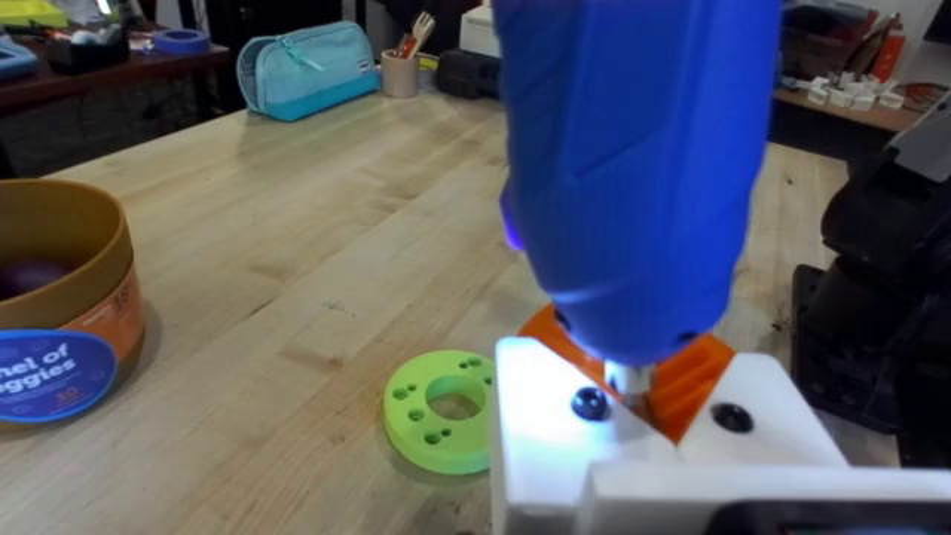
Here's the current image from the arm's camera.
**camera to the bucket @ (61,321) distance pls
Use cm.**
28.5 centimeters

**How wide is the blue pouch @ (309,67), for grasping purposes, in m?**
0.112 meters

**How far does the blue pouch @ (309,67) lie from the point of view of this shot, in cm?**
74.2 centimeters

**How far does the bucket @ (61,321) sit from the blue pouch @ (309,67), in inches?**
21.7 inches

